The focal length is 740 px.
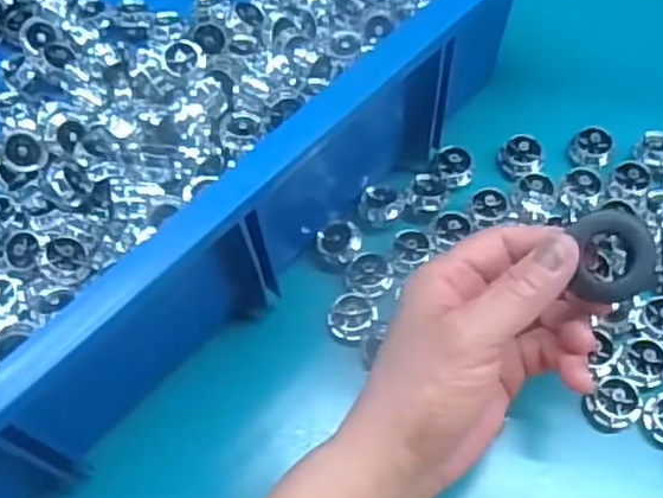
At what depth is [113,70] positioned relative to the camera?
44.0 cm

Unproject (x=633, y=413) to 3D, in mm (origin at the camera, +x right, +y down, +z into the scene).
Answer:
(144, 78, 344)

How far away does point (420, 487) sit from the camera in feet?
0.961

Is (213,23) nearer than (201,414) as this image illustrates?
No

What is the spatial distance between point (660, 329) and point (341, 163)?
0.190 m

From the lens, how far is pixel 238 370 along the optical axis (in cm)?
39.7

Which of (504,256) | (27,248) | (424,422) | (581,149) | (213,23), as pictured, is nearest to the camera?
(424,422)

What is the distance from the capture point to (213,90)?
0.419m

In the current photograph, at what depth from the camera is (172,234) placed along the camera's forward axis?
30.0cm

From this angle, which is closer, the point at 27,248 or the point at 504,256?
the point at 504,256

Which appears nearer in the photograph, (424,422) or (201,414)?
(424,422)

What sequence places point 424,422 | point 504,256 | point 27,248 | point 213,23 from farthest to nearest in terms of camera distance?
point 213,23 → point 27,248 → point 504,256 → point 424,422

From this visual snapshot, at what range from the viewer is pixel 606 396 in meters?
0.347

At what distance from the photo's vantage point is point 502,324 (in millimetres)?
280

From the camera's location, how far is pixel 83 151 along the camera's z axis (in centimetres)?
40.7

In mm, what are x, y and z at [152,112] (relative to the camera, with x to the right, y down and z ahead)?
(-100, -75, 428)

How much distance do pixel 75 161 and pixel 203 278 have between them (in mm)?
126

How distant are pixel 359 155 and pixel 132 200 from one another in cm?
12.7

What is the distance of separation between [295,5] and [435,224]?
0.572 ft

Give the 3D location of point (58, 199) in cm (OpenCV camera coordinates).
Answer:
(-14.4, -2.5, 40.2)

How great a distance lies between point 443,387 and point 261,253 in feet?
0.362

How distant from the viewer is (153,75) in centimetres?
43.3

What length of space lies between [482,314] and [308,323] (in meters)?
0.144
